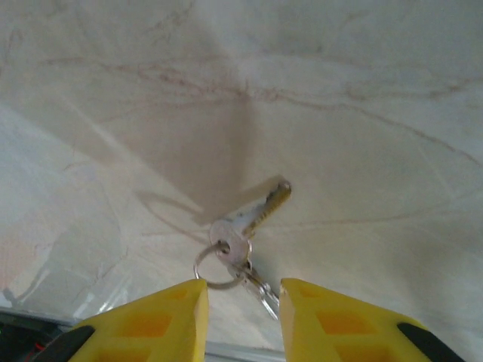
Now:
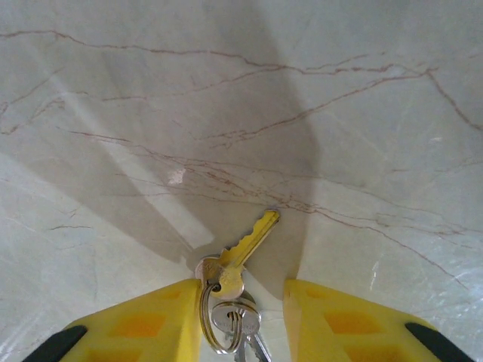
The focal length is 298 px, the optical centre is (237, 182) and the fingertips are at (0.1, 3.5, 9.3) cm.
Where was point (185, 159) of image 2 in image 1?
[136, 65]
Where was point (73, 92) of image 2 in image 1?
[21, 16]
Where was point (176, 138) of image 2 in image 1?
[120, 42]
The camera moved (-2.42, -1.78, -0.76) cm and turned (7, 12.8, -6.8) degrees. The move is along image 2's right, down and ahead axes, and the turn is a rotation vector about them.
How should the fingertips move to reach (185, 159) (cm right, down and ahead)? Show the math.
Same point in image 1: (136, 65)
Lens distortion: small
With the camera's turn undone = (136, 65) rotated by (-7, -12.8, 6.8) degrees = (75, 80)
Parallax in x = 75 - 185 = -110 px
Pixels from centre = 75 - 237 = -162 px
Depth = (focal length * move right - pixels from centre * move ahead) / parallax = (298 * (-2.42) - (-162) * (-0.76)) / (-110) = (-721.16 - 123.12) / (-110) = -844.28 / (-110) = 7.7 cm
Right of the camera = (x - centre x) * depth / focal length = (185 - 237) * 7.7 / 298 = -1.3 cm
Down from the camera = (y - centre y) * depth / focal length = (159 - 182) * 7.7 / 298 = -0.6 cm
Offset = (right, down, depth) - fingertips = (-1.3, -0.6, 7.7) - (0.1, 3.5, 9.3) = (-1.4, -4.1, -1.6) cm
Between the fingers? no
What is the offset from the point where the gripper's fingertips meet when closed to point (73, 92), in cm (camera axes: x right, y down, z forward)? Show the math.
Same point in image 1: (21, 16)
Lens distortion: small
With the camera's turn undone = (21, 16) rotated by (-7, -12.8, 6.8) degrees = (-56, 2)
Parallax in x = -56 - 73 = -129 px
Pixels from centre = -56 - 237 = -293 px
Depth = (focal length * move right - pixels from centre * move ahead) / parallax = (298 * (-2.42) - (-293) * (-0.76)) / (-129) = (-721.16 - 222.68) / (-129) = -943.84 / (-129) = 7.3 cm
Right of the camera = (x - centre x) * depth / focal length = (73 - 237) * 7.3 / 298 = -4.0 cm
Down from the camera = (y - centre y) * depth / focal length = (92 - 182) * 7.3 / 298 = -2.2 cm
Offset = (right, down, depth) - fingertips = (-4.0, -2.2, 7.3) - (0.1, 3.5, 9.3) = (-4.1, -5.7, -2.0) cm
Between the fingers? no
